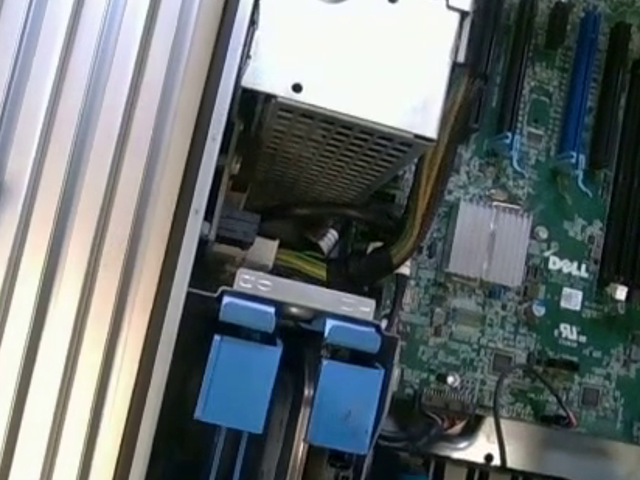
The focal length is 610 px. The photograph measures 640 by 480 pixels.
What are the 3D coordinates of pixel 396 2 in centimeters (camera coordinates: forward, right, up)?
(19.4, 2.3, 7.2)

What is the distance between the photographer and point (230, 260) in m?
0.209

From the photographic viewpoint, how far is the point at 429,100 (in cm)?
19.1

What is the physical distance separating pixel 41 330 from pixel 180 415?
0.164m

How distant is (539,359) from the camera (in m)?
0.341

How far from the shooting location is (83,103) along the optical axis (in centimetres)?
33.7

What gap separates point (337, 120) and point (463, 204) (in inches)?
6.45

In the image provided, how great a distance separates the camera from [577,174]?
35.3cm

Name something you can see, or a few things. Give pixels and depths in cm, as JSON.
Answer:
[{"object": "grey-blue cage", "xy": [291, 286], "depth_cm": 18.4}, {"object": "green motherboard", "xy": [612, 227], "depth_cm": 35.8}, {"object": "silver labelled power-supply box", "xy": [364, 27], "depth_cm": 19.1}]

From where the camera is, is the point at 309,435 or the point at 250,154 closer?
the point at 309,435

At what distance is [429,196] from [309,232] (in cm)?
8.9

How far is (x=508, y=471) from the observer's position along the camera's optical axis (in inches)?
10.44

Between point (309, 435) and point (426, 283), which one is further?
point (426, 283)

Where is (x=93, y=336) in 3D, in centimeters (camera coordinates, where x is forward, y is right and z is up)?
(31.9, -12.1, -5.1)

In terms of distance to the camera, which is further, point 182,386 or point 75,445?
point 75,445

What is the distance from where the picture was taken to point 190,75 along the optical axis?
35.2 centimetres

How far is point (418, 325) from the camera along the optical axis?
330mm
